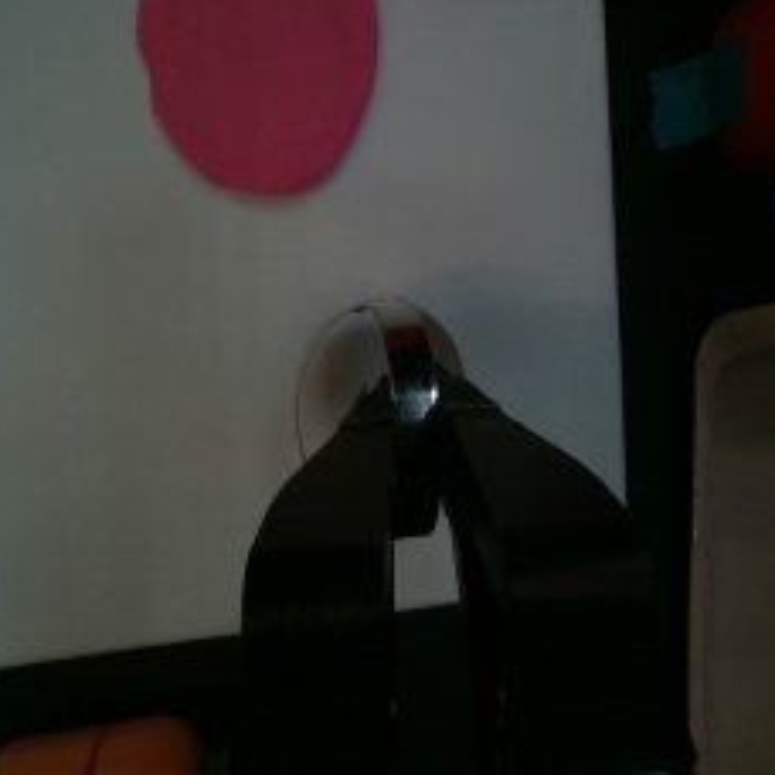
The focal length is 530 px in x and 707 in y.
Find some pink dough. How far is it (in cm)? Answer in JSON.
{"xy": [260, 49], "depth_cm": 19.1}
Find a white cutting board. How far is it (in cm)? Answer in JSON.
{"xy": [90, 416], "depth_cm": 20.0}
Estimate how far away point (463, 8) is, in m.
0.195
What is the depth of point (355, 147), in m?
0.197
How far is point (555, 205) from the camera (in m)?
0.203
